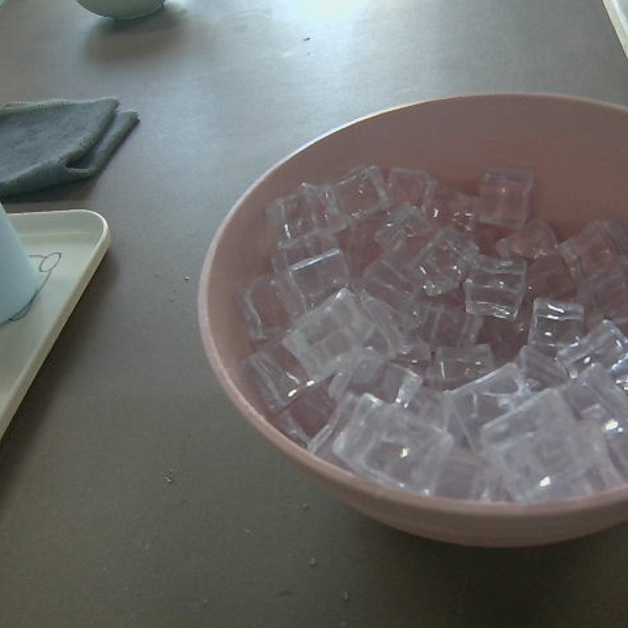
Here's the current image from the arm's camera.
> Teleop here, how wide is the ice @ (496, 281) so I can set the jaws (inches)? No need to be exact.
1 in
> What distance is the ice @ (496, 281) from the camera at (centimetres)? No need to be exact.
27 cm
